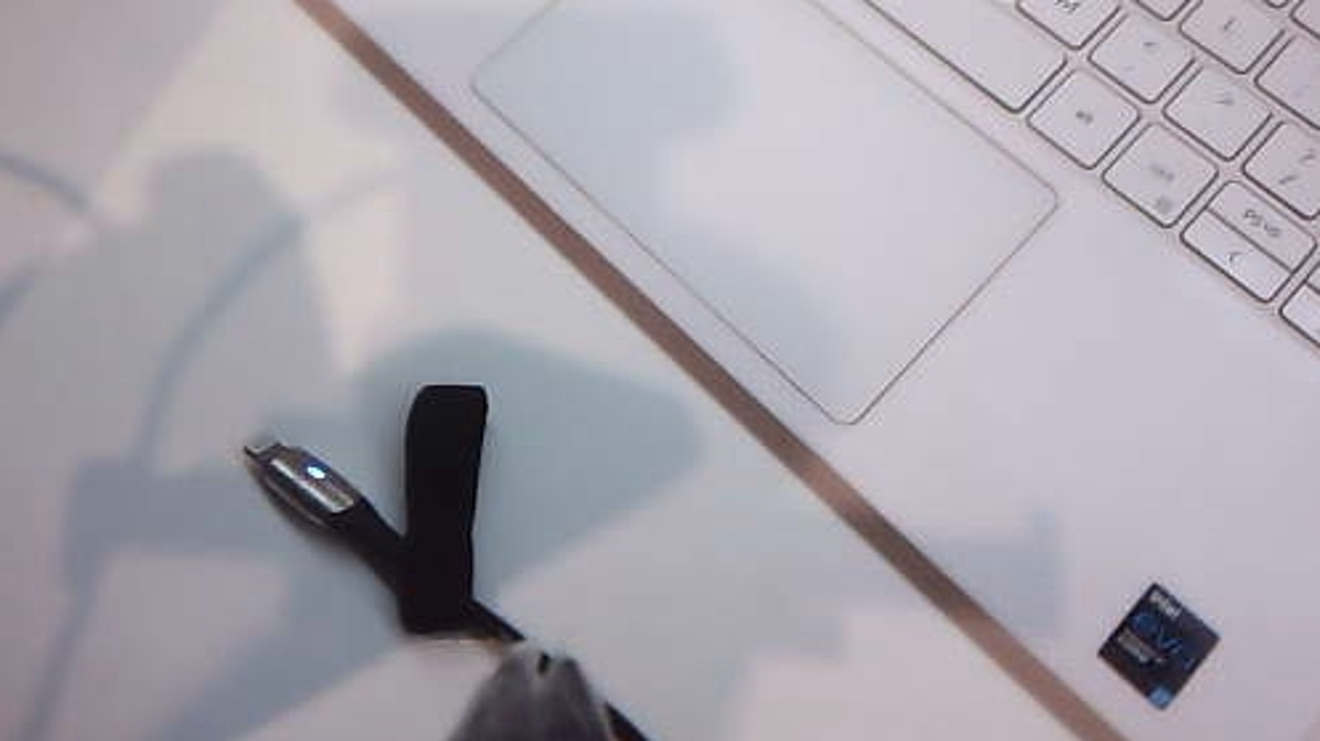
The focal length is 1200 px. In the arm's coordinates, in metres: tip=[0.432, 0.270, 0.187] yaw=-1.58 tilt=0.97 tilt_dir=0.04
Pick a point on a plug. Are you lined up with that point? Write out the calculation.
Plug: at (298, 482)
Where the gripper would land, going straight down: (662, 720)
Offset right in the picture ≈ -0.071 m
Offset up in the picture ≈ 0.042 m
Picture right, in the arm's axes = (cos(yaw), sin(yaw)) = (cos(-1.58), sin(-1.58)) = (-0.009, -1.000)
Picture up, in the arm's axes = (-sin(yaw), cos(yaw)) = (1.000, -0.009)
Move = offset right * picture right + offset up * picture up = -0.071 * (-0.009, -1.000) + 0.042 * (1.000, -0.009) = (0.043, 0.071) m
Target = tip + move = (0.432, 0.270) + (0.043, 0.071) = (0.475, 0.341) m
Distance to move = sqrt(0.043^2 + 0.071^2) = 0.083 m
Lined up (within 0.02 m)? 0.083 >= 0.02, so no
